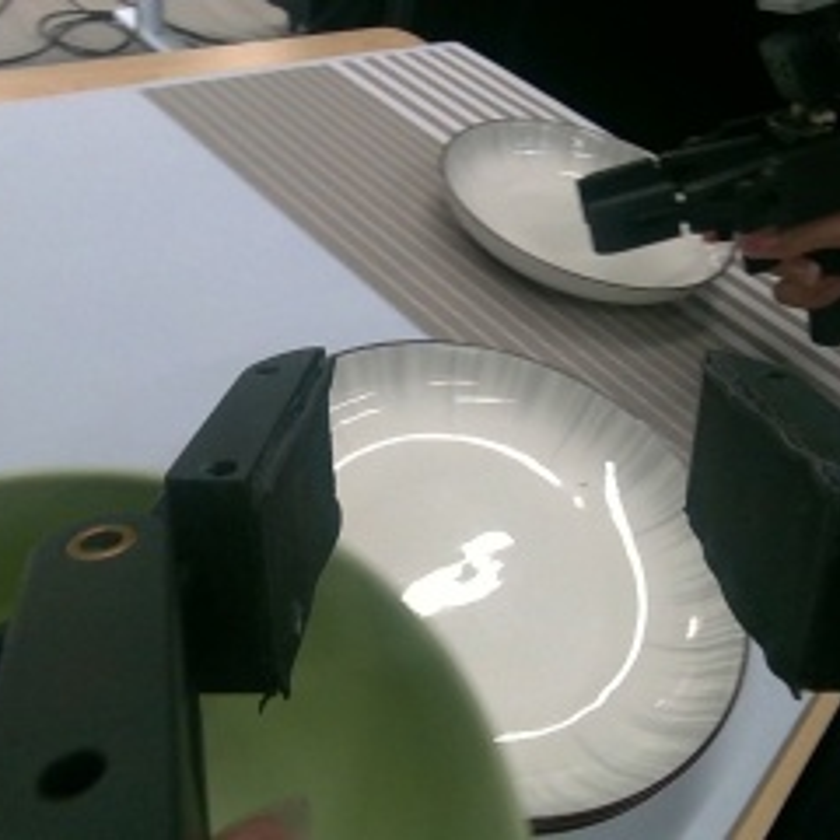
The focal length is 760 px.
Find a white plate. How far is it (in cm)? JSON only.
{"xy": [509, 484], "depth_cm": 30.1}
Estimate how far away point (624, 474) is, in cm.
30.0
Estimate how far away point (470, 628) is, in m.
0.253
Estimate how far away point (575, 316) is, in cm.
41.0
